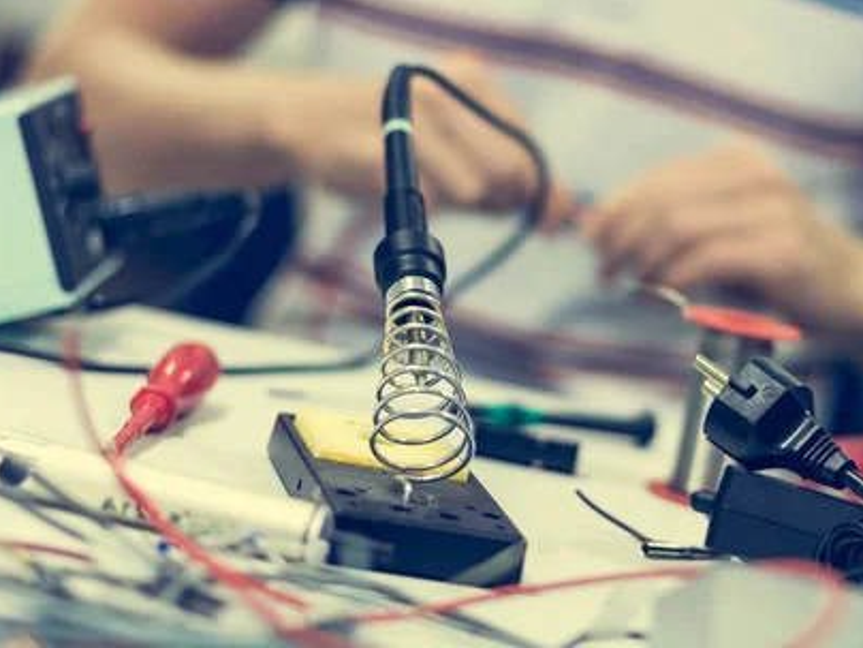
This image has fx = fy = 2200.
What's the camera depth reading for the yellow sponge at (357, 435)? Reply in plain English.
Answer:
The yellow sponge at (357, 435) is at a depth of 95.6 cm.
